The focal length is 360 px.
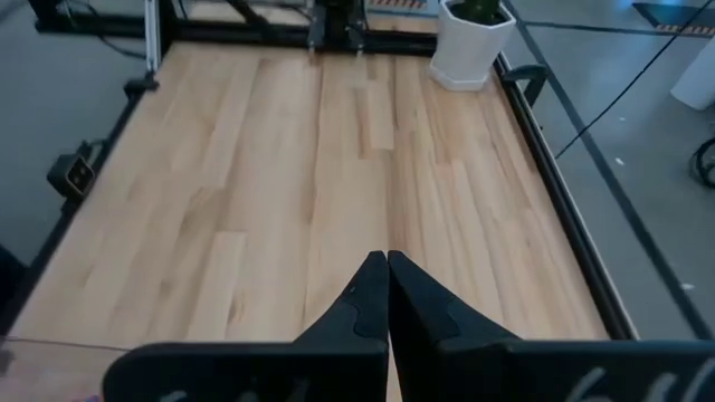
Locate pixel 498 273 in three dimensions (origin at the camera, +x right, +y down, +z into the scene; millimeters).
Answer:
(206, 100, 511)

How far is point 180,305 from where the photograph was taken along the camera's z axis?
43.7 cm

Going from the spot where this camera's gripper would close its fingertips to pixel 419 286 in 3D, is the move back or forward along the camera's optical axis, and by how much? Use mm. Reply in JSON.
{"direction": "back", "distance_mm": 29}

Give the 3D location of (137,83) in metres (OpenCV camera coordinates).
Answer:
(-0.390, -0.216, 0.656)

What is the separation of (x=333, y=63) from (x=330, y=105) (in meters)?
0.138

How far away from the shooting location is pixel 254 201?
0.538m

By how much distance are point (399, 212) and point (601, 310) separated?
0.302 m

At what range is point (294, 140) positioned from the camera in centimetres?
62.0

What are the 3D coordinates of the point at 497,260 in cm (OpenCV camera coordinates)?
(20.9, 8.4, 52.2)

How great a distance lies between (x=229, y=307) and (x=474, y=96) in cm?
61.1

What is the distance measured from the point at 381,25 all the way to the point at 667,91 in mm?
2652

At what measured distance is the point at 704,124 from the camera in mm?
2260

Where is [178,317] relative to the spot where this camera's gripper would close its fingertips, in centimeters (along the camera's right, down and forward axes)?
(-21.7, 11.9, 32.0)

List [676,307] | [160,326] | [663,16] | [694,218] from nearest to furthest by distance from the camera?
[160,326], [676,307], [694,218], [663,16]

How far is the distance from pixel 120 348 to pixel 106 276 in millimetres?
97

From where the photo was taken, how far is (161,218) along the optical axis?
0.504 metres

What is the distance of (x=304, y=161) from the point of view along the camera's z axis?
0.595 meters

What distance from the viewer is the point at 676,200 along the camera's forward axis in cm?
184.4

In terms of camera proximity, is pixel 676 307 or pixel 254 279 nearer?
pixel 254 279

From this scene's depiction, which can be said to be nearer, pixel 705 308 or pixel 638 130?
pixel 705 308

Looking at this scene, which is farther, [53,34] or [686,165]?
[686,165]

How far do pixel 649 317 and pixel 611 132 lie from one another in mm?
1162

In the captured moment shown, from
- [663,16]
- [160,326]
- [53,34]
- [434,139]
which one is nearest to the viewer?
[160,326]

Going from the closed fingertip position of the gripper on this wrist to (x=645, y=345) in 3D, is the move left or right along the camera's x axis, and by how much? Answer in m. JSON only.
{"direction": "right", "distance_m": 0.018}

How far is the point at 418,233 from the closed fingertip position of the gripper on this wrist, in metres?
0.435

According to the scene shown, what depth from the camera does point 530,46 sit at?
269.8 cm

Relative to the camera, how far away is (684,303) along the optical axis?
59.07 inches
